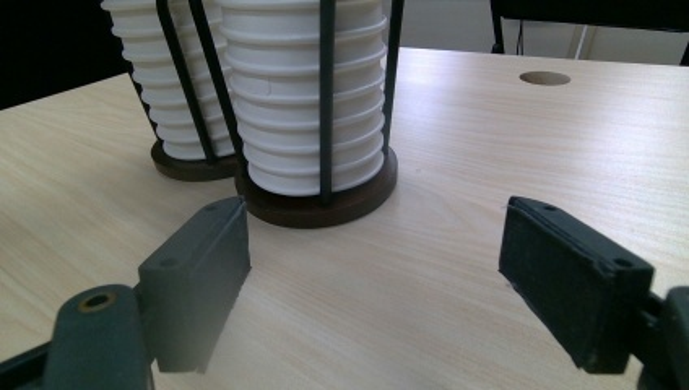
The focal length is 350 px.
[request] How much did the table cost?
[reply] Can't tell from the photo.
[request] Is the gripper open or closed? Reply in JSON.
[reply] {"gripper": "open"}
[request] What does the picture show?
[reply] A dark two-fingered gripper reaches over a light wood-look table towards two dark-framed holders with ribbed white stacks inside.
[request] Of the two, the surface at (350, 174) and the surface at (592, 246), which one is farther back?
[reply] the surface at (350, 174)
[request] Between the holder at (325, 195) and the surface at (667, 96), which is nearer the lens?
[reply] the holder at (325, 195)
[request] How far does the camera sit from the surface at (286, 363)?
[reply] 13.8 centimeters
